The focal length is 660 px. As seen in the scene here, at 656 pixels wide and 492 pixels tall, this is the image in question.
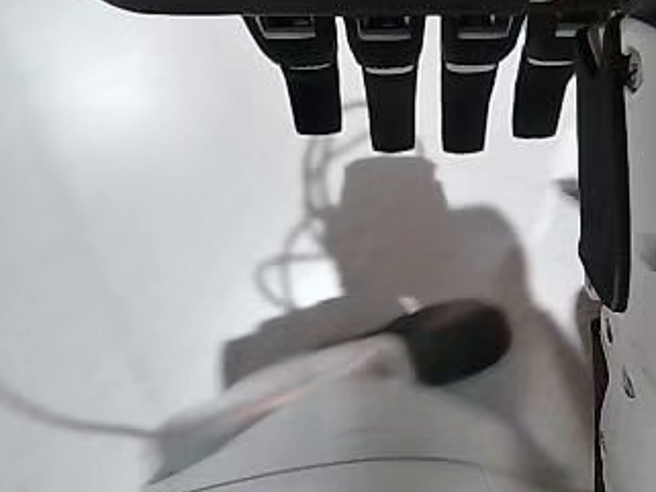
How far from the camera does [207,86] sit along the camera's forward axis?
60.4 centimetres

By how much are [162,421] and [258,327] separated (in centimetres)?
10.7

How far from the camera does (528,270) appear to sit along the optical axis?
570 millimetres

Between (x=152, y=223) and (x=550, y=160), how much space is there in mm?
354

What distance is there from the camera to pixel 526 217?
1.880ft

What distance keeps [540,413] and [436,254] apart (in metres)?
0.163

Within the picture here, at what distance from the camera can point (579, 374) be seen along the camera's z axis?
56.4 cm

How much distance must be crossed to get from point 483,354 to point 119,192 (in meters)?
0.342

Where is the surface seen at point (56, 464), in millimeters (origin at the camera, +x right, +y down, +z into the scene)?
(-217, 175, 600)

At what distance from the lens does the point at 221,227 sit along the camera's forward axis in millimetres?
594

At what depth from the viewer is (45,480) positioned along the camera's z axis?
0.601 meters

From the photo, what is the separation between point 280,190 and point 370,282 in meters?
0.113

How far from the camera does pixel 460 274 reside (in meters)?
0.574

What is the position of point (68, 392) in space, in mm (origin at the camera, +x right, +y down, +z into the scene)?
(-210, 119, 601)

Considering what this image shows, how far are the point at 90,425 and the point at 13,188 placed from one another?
0.691 ft

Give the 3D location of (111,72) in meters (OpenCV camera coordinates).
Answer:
(-0.188, -0.155, 0.612)

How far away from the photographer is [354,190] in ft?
1.924

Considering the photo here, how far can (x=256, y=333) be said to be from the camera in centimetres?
58.6
